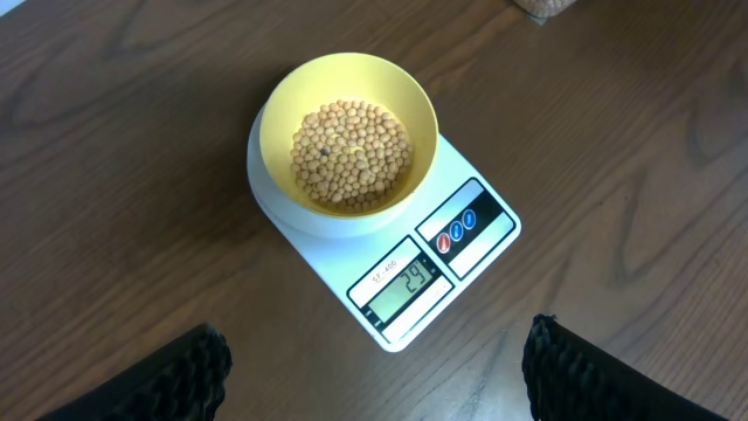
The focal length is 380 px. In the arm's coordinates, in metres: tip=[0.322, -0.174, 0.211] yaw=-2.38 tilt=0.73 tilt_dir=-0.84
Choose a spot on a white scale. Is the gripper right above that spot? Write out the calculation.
White scale: at (395, 262)
Where the gripper would land: (367, 326)
Error right in the picture ~ 0.021 m
Error up in the picture ~ 0.049 m
Picture right, in the arm's axes = (cos(yaw), sin(yaw)) = (cos(-2.38), sin(-2.38)) = (-0.724, -0.690)
Picture up, in the arm's axes = (-sin(yaw), cos(yaw)) = (0.690, -0.724)
Move = error right * picture right + error up * picture up = 0.021 * (-0.724, -0.690) + 0.049 * (0.690, -0.724) = (0.019, -0.050) m
New position = tip + move = (0.322, -0.174) + (0.019, -0.050) = (0.341, -0.224) m
Distance to move = sqrt(0.019**2 + (-0.050)**2) = 0.053 m
Lined up (within 0.02 m)? 0.053 >= 0.02, so no
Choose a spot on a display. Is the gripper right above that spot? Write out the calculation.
Display: at (414, 276)
Where the gripper would land: (367, 326)
Error right in the picture ~ 0.036 m
Error up in the picture ~ 0.038 m
Picture right, in the arm's axes = (cos(yaw), sin(yaw)) = (cos(-2.38), sin(-2.38)) = (-0.724, -0.690)
Picture up, in the arm's axes = (-sin(yaw), cos(yaw)) = (0.690, -0.724)
Move = error right * picture right + error up * picture up = 0.036 * (-0.724, -0.690) + 0.038 * (0.690, -0.724) = (0.000, -0.052) m
New position = tip + move = (0.322, -0.174) + (0.000, -0.052) = (0.322, -0.226) m
Distance to move = sqrt(0.000**2 + (-0.052)**2) = 0.052 m
Lined up (within 0.02 m)? 0.052 >= 0.02, so no
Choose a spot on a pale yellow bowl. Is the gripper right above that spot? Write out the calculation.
Pale yellow bowl: at (346, 75)
Where the gripper would land: (367, 326)
Error right in the picture ~ -0.019 m
Error up in the picture ~ 0.178 m
Picture right, in the arm's axes = (cos(yaw), sin(yaw)) = (cos(-2.38), sin(-2.38)) = (-0.724, -0.690)
Picture up, in the arm's axes = (-sin(yaw), cos(yaw)) = (0.690, -0.724)
Move = error right * picture right + error up * picture up = -0.019 * (-0.724, -0.690) + 0.178 * (0.690, -0.724) = (0.137, -0.116) m
New position = tip + move = (0.322, -0.174) + (0.137, -0.116) = (0.459, -0.290) m
Distance to move = sqrt(0.137**2 + (-0.116)**2) = 0.180 m
Lined up (within 0.02 m)? 0.180 >= 0.02, so no
